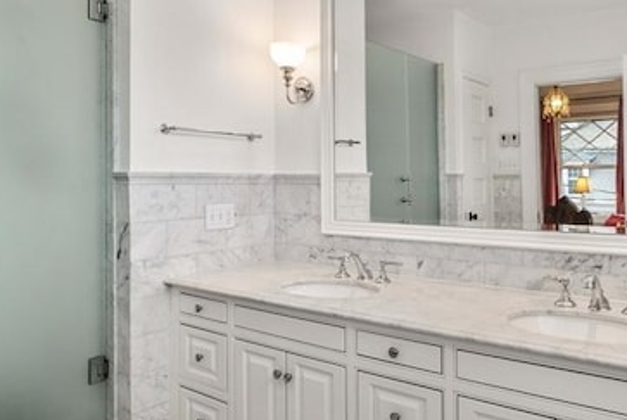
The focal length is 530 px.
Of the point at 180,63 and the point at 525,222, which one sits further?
the point at 180,63

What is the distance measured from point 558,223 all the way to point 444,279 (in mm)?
551

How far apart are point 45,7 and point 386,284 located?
5.87 ft

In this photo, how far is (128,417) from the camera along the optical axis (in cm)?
241

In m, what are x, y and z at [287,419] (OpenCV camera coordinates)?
(-0.09, 0.76, 2.02)

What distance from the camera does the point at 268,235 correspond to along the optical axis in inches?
116

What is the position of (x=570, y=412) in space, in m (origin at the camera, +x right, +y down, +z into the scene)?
(0.68, 0.53, 1.35)

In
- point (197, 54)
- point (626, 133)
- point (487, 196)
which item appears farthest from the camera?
point (197, 54)

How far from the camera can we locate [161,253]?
8.12ft

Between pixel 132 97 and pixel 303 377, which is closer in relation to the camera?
pixel 303 377

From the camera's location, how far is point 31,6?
2217mm

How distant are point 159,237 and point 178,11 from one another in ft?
3.41

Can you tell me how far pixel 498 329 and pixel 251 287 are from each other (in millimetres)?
1045

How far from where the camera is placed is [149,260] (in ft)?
7.99

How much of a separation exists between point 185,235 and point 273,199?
1.89 feet

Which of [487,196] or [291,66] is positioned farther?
[291,66]

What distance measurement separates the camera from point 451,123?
7.43 feet

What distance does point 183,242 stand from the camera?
2.55 meters

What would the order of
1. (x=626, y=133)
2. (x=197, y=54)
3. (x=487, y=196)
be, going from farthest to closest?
(x=197, y=54) → (x=487, y=196) → (x=626, y=133)

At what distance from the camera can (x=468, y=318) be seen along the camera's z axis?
1661 millimetres

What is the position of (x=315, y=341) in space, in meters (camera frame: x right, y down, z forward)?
(0.01, 0.46, 1.93)

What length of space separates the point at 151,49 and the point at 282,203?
1.00 meters

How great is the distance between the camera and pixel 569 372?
53.2 inches
